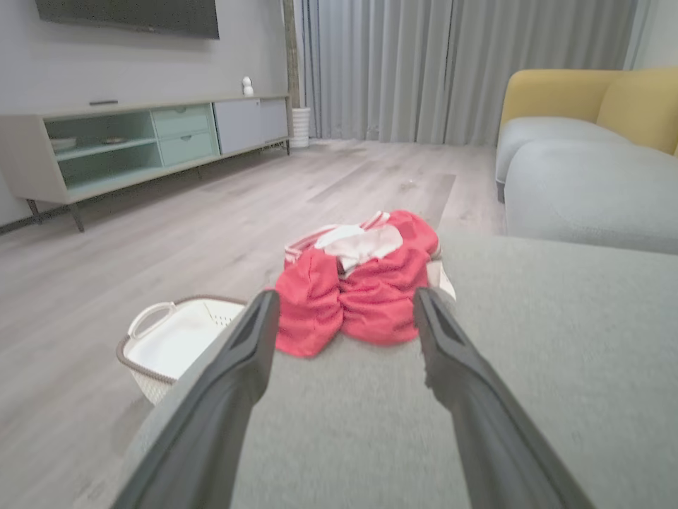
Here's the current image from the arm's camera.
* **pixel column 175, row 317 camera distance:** 0.8 m
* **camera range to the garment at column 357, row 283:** 0.3 m
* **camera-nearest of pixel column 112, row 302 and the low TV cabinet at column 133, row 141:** pixel column 112, row 302
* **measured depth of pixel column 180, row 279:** 1.2 m
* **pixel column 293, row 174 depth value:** 2.5 m
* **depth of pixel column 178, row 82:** 2.4 m
